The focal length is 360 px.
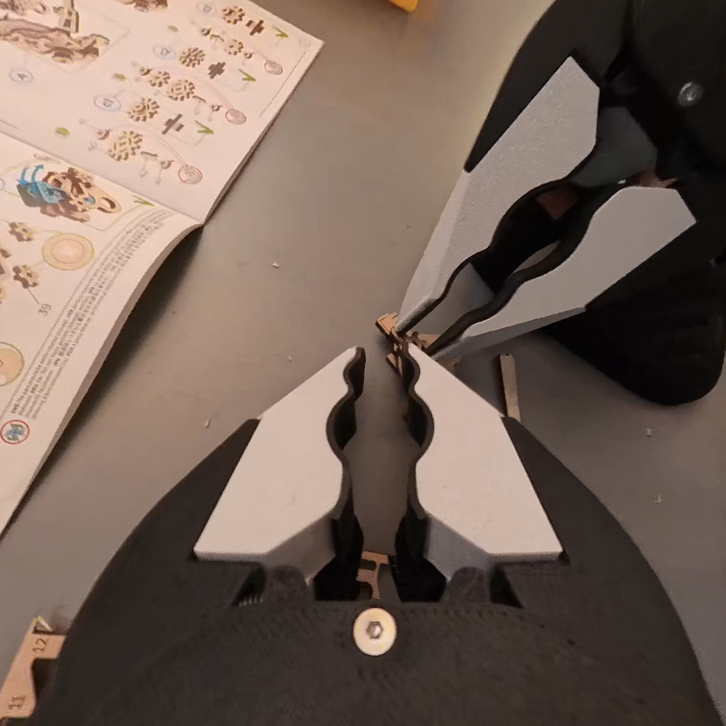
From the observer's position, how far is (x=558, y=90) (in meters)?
0.111

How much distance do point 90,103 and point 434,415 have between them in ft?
0.688

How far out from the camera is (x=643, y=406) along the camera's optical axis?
0.200 meters

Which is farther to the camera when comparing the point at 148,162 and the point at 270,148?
the point at 270,148

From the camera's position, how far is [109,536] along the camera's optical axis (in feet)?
0.412

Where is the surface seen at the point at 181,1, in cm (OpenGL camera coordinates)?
(-9.8, 19.8, -21.7)

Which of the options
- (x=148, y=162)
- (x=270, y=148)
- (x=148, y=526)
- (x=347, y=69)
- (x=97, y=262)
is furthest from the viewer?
(x=347, y=69)

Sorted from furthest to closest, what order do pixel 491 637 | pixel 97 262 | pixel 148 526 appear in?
pixel 97 262, pixel 148 526, pixel 491 637

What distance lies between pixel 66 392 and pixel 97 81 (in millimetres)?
152

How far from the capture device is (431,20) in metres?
0.273

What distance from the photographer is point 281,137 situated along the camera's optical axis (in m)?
0.203

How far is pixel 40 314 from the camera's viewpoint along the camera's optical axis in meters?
0.133

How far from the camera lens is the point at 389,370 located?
17.1 cm

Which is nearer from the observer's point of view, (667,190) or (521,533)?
(521,533)

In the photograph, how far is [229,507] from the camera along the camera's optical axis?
0.073 meters

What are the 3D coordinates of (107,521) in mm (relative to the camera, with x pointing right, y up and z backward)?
(-86, -55, -127)

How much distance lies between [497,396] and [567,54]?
13.1 cm

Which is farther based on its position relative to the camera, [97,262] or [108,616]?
[97,262]

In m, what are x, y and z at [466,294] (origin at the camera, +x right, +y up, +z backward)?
(0.059, 0.037, -0.198)

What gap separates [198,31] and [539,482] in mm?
278

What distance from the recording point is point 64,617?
4.56 inches

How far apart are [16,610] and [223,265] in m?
0.139

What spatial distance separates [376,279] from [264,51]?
152 millimetres
